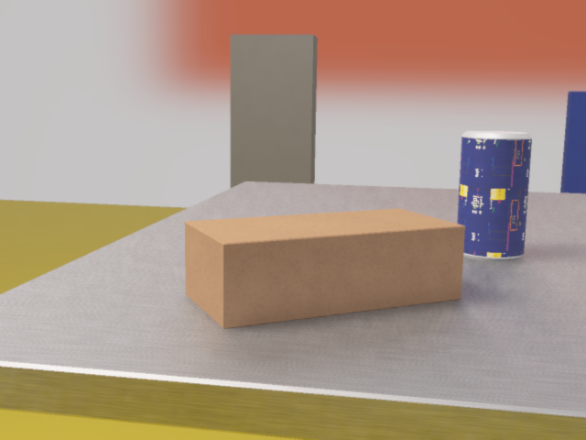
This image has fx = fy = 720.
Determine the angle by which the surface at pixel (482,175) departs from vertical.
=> 0°
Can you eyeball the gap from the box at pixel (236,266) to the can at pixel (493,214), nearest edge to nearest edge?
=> 10 cm
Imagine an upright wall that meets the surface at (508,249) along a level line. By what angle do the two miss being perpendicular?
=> 90°
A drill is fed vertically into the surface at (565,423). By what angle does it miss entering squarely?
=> 90°
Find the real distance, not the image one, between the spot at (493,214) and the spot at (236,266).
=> 31 cm
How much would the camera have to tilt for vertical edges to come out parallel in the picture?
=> 10°
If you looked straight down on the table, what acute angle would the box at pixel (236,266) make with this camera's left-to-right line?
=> 24°
